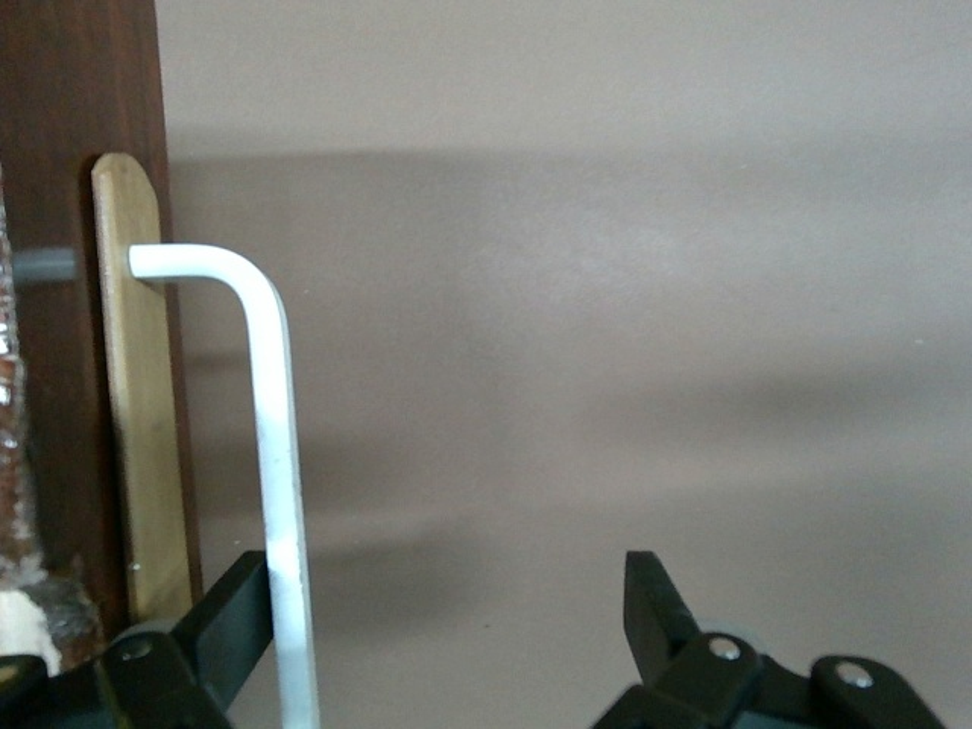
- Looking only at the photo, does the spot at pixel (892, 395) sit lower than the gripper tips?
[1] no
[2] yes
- [1] no
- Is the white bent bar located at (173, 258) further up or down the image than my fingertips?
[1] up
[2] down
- [1] up
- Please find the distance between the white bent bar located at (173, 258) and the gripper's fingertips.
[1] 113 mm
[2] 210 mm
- [1] 113 mm
